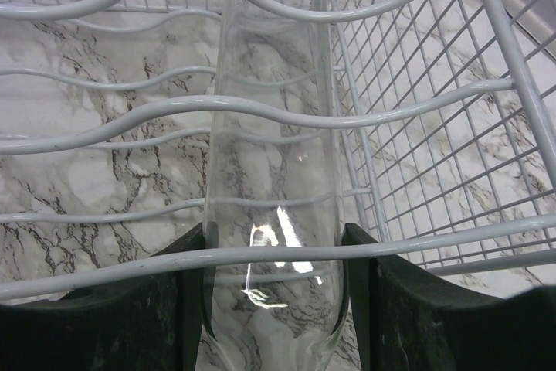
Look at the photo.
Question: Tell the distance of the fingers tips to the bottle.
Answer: 4.0 centimetres

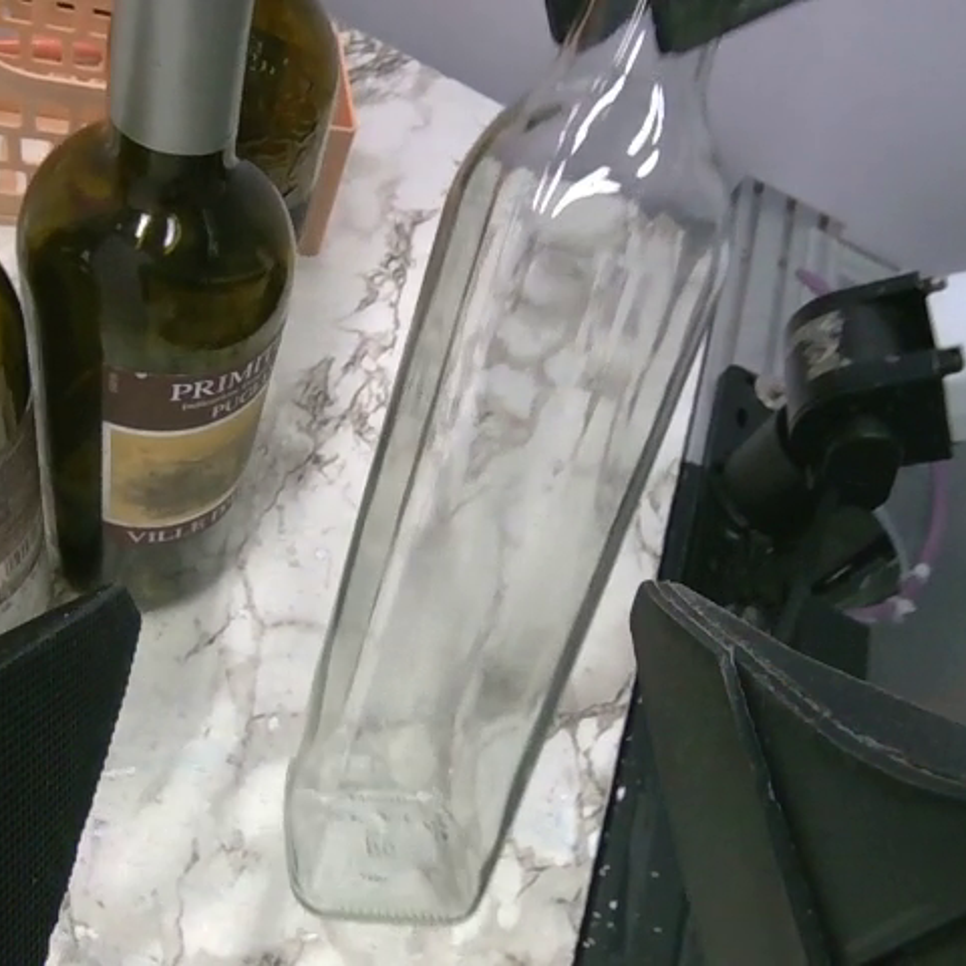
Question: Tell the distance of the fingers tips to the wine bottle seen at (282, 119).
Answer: 18.8 centimetres

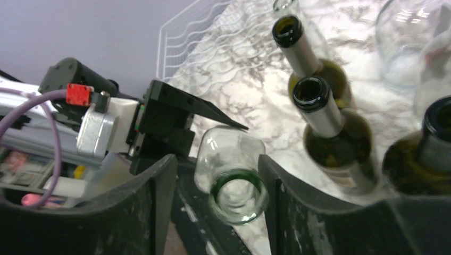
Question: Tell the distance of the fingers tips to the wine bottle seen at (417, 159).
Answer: 15.6 centimetres

